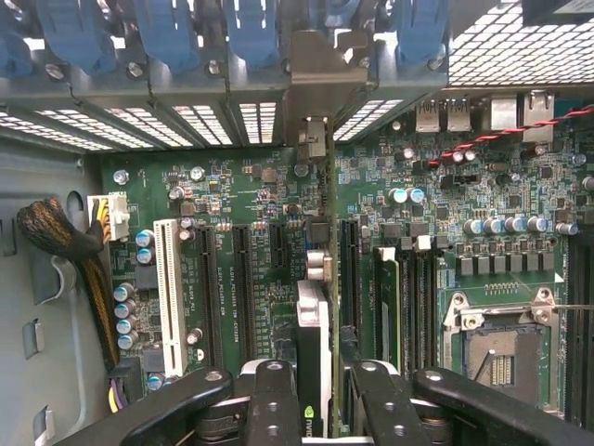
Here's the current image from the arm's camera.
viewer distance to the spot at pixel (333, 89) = 10.5 centimeters
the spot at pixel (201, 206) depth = 20.7 centimeters
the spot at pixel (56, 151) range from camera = 17.1 centimeters
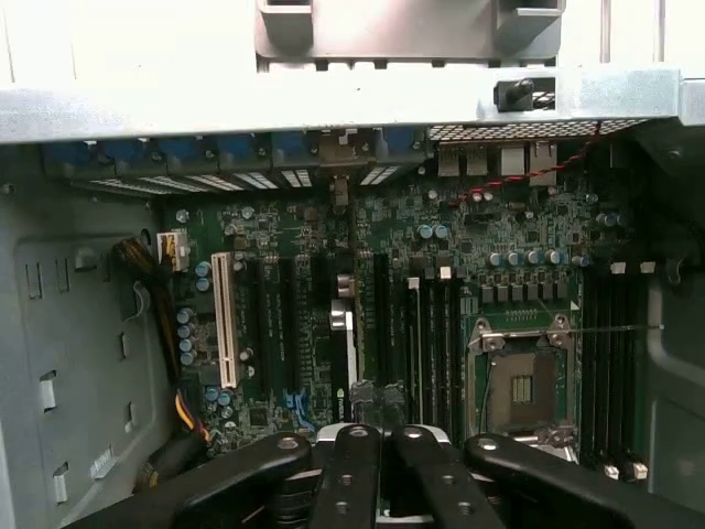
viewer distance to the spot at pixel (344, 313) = 22.9 centimeters
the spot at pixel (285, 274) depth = 28.3 centimeters
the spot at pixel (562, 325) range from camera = 29.8 centimeters
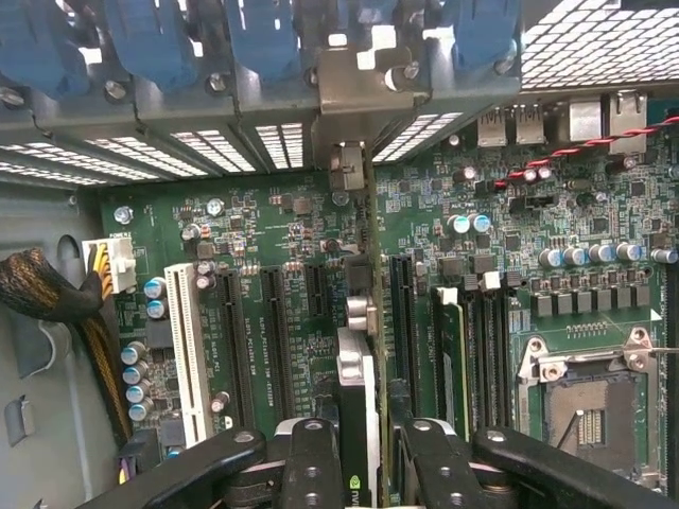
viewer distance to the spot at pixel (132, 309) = 19.6 centimeters
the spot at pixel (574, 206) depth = 20.7 centimeters
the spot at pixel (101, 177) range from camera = 16.0 centimeters
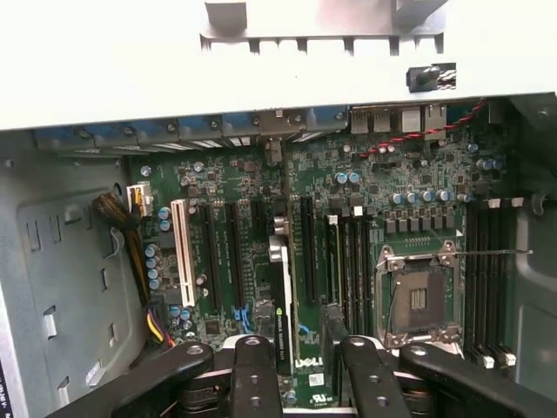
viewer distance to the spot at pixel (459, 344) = 31.2 centimeters
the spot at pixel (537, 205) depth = 28.0 centimeters
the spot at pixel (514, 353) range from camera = 31.3 centimeters
